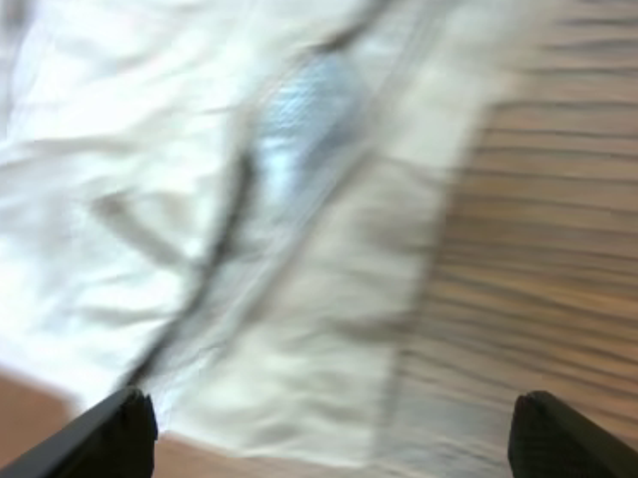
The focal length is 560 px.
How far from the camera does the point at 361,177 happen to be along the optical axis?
0.692ft

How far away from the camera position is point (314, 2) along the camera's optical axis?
20.2 cm

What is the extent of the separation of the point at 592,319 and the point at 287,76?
144 millimetres

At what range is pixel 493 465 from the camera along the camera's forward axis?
0.221 metres

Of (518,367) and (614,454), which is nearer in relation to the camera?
(614,454)

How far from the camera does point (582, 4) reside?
17.9 centimetres

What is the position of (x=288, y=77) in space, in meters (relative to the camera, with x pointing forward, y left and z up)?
(0.210, 0.011, 0.062)

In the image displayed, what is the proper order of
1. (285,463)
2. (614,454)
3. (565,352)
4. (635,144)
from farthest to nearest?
(285,463)
(565,352)
(635,144)
(614,454)

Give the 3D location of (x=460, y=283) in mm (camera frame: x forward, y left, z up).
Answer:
(209, -53, -17)

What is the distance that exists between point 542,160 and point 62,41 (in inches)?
7.85

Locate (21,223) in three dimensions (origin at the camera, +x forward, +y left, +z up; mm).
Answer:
(258, 137, 7)

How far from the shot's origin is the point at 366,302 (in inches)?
8.69

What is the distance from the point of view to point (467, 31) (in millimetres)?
190

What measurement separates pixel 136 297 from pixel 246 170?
0.259ft

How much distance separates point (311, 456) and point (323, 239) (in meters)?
0.096

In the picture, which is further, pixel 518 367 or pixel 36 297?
pixel 36 297

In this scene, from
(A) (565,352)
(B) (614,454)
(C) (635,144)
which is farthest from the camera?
(A) (565,352)

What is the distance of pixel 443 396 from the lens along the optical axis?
0.220 m

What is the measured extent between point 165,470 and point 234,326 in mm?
83

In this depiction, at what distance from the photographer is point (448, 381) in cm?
21.8

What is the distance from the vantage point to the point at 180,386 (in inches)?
9.95

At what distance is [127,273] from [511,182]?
166 millimetres

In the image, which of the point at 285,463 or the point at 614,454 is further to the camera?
the point at 285,463
